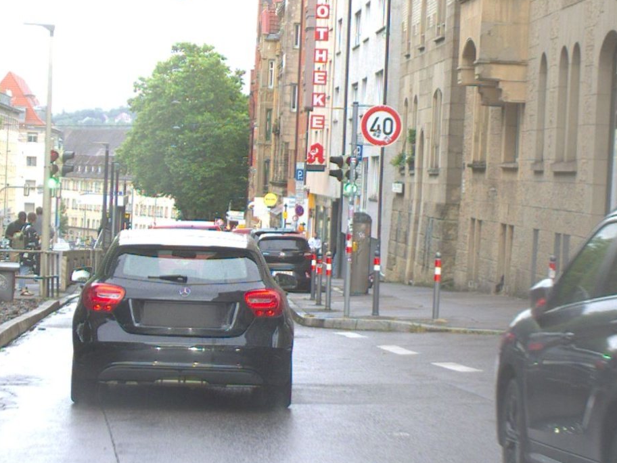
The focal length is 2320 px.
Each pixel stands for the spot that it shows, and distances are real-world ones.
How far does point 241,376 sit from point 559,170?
24466mm

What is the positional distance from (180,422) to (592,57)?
2222 cm

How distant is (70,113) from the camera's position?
43855 mm

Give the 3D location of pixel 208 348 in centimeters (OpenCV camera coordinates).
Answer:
(-76, 88, 1744)

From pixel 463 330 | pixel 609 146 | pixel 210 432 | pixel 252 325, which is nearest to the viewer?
pixel 210 432

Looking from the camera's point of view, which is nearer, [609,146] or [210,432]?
[210,432]

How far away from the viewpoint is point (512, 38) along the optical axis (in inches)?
1712

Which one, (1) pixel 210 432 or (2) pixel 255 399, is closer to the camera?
(1) pixel 210 432

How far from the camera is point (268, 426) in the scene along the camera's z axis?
17479 mm

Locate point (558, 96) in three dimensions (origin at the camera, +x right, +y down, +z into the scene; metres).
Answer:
(4.51, -2.42, 42.14)

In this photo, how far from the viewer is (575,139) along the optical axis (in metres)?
39.9

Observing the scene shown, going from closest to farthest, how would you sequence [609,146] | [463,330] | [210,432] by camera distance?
[210,432], [463,330], [609,146]

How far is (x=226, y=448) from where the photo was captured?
1533cm

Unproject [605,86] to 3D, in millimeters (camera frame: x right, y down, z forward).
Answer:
(4717, -2291, 37184)

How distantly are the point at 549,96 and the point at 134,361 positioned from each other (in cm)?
2666

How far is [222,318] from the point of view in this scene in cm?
1762

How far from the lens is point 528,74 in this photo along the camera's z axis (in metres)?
43.5

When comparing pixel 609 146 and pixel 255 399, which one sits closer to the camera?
pixel 255 399

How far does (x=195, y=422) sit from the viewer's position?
57.5 ft

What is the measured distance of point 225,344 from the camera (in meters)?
17.7

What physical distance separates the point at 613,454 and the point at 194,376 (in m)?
8.43

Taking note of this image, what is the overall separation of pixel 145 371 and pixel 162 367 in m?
0.14

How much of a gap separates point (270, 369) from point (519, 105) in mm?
29194
